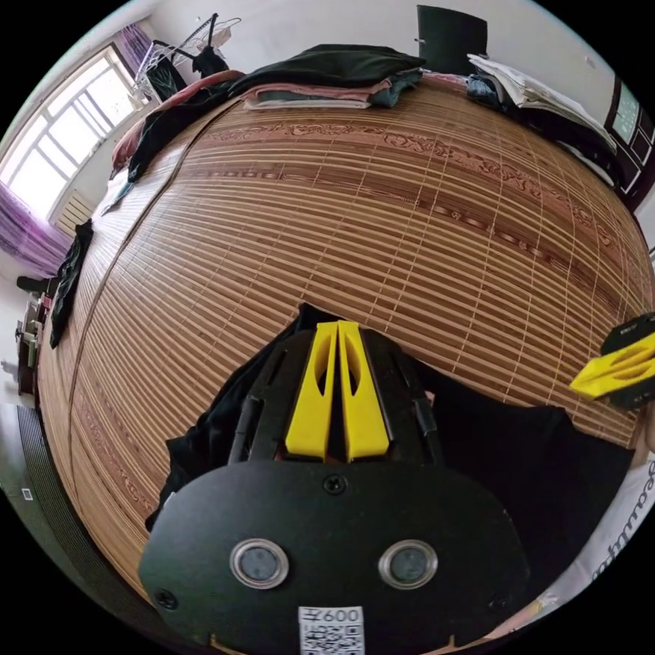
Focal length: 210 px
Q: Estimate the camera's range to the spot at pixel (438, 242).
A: The spot at pixel (438, 242) sits about 0.235 m away.
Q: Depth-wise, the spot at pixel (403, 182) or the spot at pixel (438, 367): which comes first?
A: That would be the spot at pixel (438, 367).
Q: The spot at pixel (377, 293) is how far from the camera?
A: 0.236 m, roughly.
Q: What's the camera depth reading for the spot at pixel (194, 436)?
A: 0.220 m or so.
